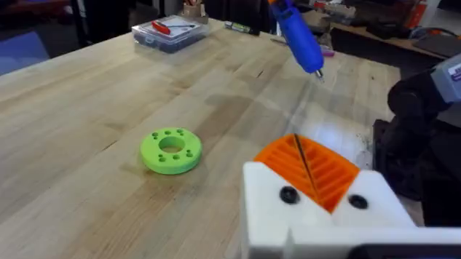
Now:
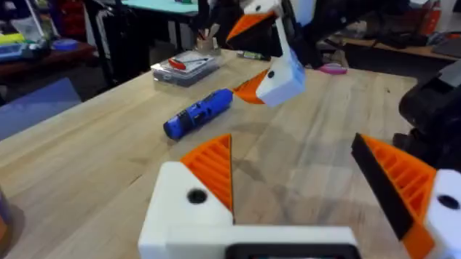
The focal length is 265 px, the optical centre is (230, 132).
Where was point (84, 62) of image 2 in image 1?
[54, 18]
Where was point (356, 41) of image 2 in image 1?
[343, 26]
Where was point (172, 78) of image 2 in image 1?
[155, 42]
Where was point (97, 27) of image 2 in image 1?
out of view
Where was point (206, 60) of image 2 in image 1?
[192, 27]
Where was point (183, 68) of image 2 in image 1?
[168, 32]
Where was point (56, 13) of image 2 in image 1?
out of view
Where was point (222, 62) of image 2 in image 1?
[208, 32]
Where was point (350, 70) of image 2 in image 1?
[338, 54]
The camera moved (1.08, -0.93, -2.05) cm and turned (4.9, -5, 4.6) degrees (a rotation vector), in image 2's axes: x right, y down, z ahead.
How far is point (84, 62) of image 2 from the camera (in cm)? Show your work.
Match in image 1: (54, 18)
Lens distortion: small
Without the rotation = (54, 18) rotated by (-4.9, 5, -4.6) degrees = (83, 61)
Disparity in x = 83 − 84 = -1 px, too small to triangulate
Depth ≈ 357.8 cm
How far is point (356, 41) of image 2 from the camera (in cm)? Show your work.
Match in image 1: (343, 26)
Lens distortion: small
Without the rotation = (343, 26) rotated by (-4.9, 5, -4.6) degrees = (359, 38)
Disparity in x = 359 − 356 = 3 px, too small to triangulate
Depth ≈ 182.1 cm
